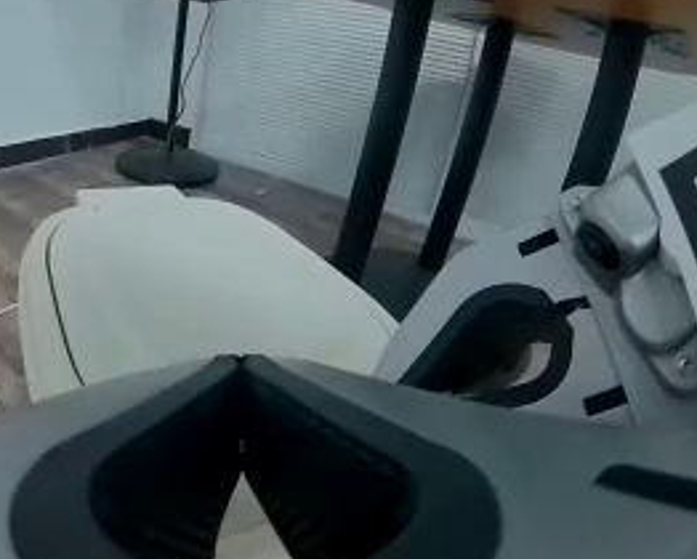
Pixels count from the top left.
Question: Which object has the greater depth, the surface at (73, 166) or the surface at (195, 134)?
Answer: The surface at (195, 134)

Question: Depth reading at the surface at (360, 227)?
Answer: 94.4 cm

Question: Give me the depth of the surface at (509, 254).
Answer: 17.9 cm

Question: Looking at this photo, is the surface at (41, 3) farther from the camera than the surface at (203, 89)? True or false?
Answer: False

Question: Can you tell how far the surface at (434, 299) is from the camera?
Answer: 19.3 cm

